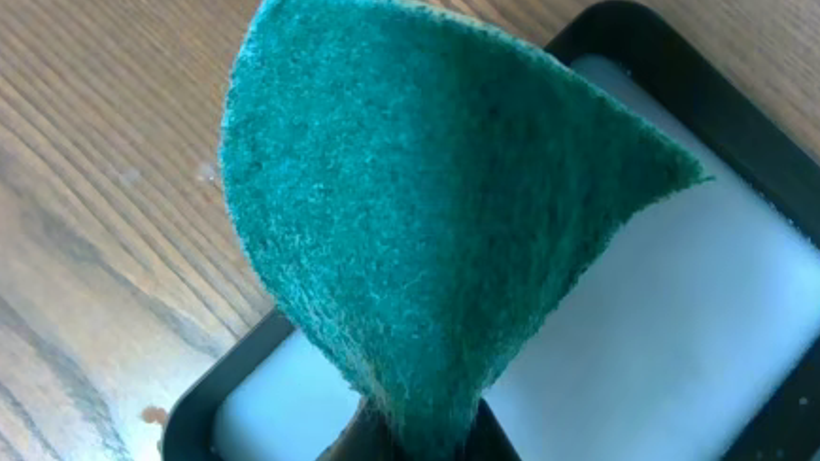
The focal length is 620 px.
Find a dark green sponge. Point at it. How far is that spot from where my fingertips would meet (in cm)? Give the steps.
Where the fingertips would meet: at (420, 429), depth ≈ 9.5 cm
Dark green sponge: at (441, 170), depth ≈ 8.0 cm
Ahead = object depth − fingertip depth = 8.0 − 9.5 = -1.5 cm
Right of the fingertips ≈ 0.3 cm
Down from the fingertips ≈ -3.9 cm
Total distance = √(ahead² + right² + down²) = √((-1.5)² + 0.3² + (-3.9)²) = 4.2 cm
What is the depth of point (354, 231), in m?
0.08
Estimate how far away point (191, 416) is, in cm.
24.8
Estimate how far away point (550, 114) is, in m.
0.08
